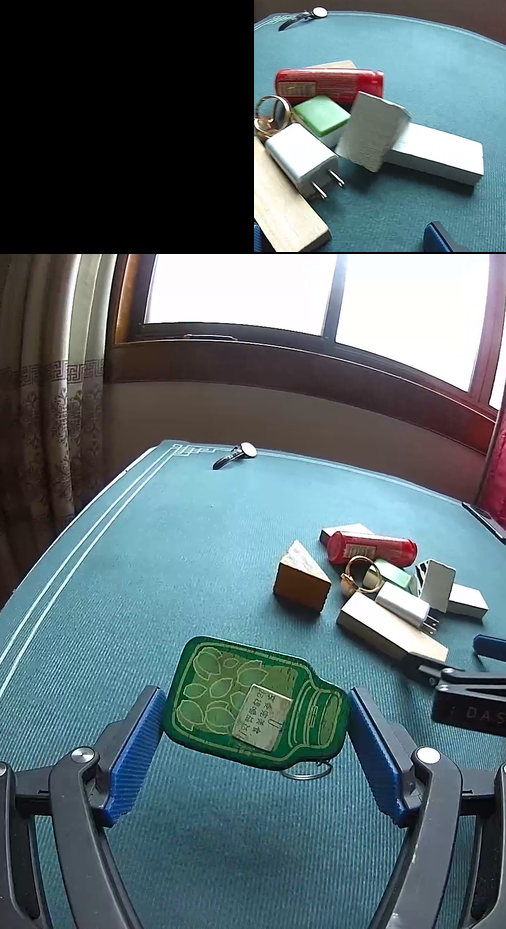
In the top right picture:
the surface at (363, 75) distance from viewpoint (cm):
17.1
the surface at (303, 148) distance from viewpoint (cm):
12.5
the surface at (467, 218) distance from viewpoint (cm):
12.6
